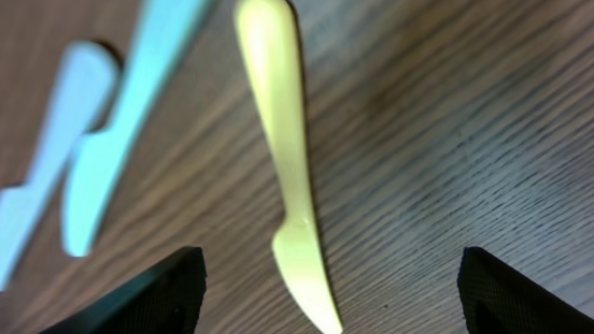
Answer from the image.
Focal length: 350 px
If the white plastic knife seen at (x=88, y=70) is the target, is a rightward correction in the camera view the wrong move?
Yes

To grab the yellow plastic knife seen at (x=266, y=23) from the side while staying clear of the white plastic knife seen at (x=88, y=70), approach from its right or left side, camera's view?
Right

